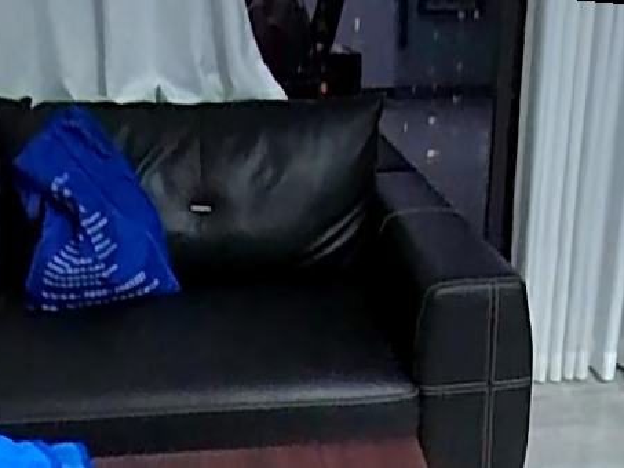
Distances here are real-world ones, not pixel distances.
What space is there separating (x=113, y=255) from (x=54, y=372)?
0.449m

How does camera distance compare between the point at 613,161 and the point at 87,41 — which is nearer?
the point at 87,41

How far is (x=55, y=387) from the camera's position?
6.107 ft

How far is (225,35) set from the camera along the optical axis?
1684mm

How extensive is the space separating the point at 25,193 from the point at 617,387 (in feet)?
5.313

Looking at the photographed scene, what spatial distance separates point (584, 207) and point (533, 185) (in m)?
0.182

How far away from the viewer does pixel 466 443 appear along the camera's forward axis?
58.06 inches

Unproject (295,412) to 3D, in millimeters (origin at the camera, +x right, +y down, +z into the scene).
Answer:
(-28, 303, 1362)

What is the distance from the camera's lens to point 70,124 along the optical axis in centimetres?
162.3

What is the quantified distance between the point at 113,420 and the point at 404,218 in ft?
2.625

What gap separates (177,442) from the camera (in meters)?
1.404

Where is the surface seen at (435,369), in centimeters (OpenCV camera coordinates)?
(22.6, 24.7, 145.5)

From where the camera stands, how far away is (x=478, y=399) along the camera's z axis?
1423 millimetres

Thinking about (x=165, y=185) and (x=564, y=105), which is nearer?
(x=165, y=185)

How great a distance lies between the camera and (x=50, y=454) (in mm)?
515

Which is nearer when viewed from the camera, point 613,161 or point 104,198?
point 104,198

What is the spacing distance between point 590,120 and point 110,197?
1503 mm

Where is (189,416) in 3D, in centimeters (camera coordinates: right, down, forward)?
(-20.8, 31.0, 136.3)

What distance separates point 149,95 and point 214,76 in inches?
6.01

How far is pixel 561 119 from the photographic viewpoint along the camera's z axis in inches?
94.20

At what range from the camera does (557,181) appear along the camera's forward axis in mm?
2371
